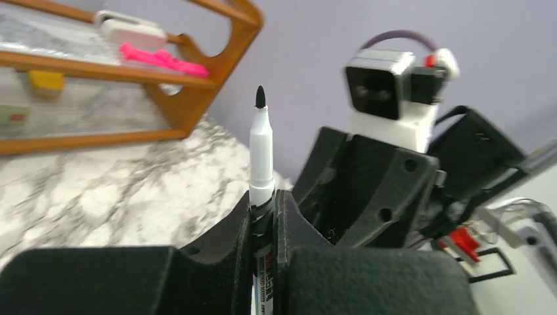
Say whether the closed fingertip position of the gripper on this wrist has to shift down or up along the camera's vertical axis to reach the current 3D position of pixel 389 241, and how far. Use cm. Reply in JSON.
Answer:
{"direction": "down", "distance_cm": 3.0}

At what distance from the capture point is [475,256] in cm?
130.5

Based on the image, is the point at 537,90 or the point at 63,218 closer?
the point at 63,218

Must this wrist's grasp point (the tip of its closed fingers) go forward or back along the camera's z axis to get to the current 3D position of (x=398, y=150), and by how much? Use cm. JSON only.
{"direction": "forward", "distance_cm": 2.3}

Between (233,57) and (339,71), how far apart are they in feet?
0.899

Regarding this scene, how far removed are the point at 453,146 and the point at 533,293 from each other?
251.3 cm

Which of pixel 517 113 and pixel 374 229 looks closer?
pixel 374 229

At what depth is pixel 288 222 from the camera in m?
0.097

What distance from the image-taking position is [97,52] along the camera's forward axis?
378mm

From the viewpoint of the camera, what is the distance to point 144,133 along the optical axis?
52.6 centimetres

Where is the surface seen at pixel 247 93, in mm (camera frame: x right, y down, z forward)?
(-87, -177, 747)

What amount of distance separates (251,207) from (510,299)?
105.56 inches

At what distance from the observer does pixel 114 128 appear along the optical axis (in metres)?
0.516

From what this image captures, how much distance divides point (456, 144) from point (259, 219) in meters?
0.194

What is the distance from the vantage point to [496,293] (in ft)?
6.825

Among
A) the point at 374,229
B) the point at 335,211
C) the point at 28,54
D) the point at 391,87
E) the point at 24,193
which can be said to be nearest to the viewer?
the point at 374,229

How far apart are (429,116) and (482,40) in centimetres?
53.4

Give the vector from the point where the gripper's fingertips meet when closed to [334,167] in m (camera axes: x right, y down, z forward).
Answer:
(0.044, -0.014, 0.049)

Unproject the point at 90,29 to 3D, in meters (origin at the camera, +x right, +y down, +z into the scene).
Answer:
(-0.275, -0.191, 0.408)

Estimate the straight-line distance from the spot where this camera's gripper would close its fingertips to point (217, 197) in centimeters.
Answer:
44.0

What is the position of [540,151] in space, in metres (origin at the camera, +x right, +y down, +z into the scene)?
(0.562, -0.020, 0.611)

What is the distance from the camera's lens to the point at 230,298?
5.5cm

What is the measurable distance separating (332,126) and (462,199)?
50.8 cm

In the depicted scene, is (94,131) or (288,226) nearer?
(288,226)

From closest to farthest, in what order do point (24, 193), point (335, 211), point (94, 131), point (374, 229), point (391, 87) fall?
point (374, 229) < point (391, 87) < point (335, 211) < point (24, 193) < point (94, 131)

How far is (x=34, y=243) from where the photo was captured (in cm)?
33.0

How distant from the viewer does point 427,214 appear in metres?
0.241
